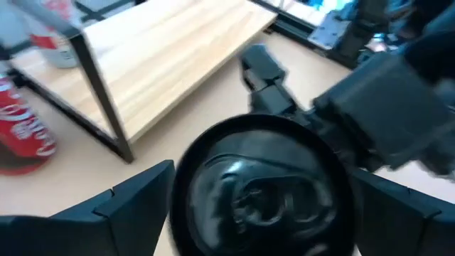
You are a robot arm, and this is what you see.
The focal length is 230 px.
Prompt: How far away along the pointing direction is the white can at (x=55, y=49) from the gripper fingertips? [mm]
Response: 186 mm

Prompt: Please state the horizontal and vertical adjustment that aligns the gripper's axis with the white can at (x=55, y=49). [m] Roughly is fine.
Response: Left by 0.21 m and up by 0.05 m

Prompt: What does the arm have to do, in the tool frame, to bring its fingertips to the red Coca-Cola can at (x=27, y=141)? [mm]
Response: Left by 215 mm, down by 34 mm and forward by 115 mm

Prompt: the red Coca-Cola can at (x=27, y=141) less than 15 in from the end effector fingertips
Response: Yes

